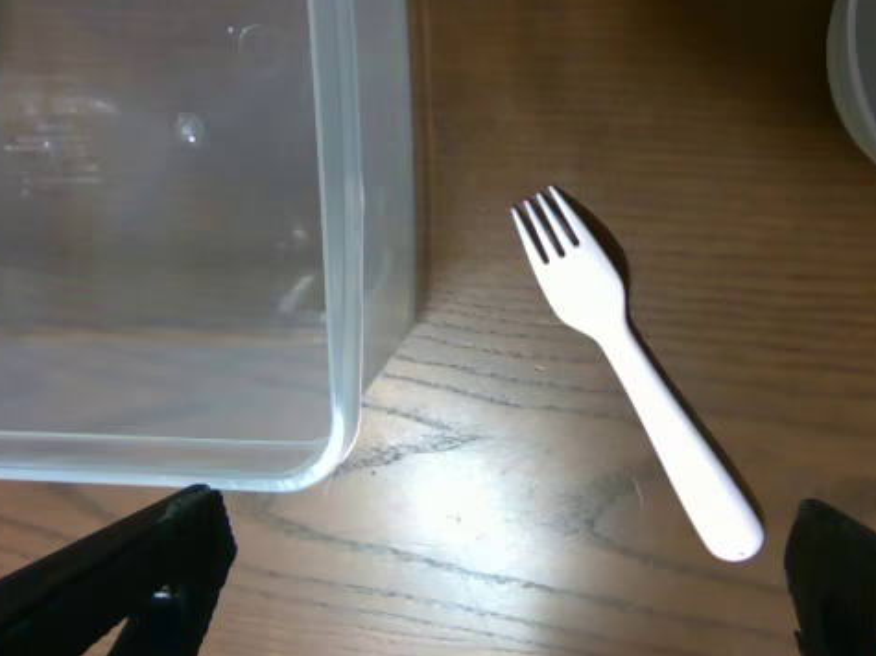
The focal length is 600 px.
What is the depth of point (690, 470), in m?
0.226
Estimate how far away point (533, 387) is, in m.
0.230
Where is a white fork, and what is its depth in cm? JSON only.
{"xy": [576, 273], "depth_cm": 21.2}
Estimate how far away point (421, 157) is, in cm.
21.7
